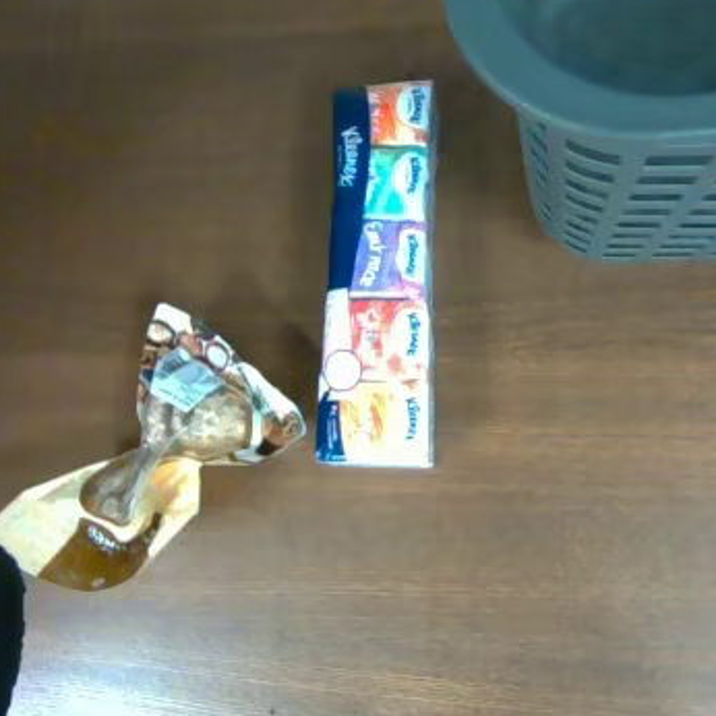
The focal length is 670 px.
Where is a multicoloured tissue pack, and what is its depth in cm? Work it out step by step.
Position in the image: (375, 375)
Opposite edges: (373, 464), (386, 85)
Size in the image = sqrt((386 - 373)**2 + (464 - 85)**2) = 379 px
Physical size ~ 26.3 cm
Depth = focal length * physical size / size in the image = 670 * 26.3 / 379 = 46.5 cm
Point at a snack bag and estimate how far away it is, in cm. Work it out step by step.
Position in the image: (92, 522)
Opposite edges: (61, 585), (239, 359)
Size in the image = sqrt((239 - 61)**2 + (585 - 359)**2) = 288 px
Physical size ~ 18.4 cm
Depth = focal length * physical size / size in the image = 670 * 18.4 / 288 = 42.8 cm
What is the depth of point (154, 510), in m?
0.451
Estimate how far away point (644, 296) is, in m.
0.484
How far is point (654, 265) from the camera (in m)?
0.487
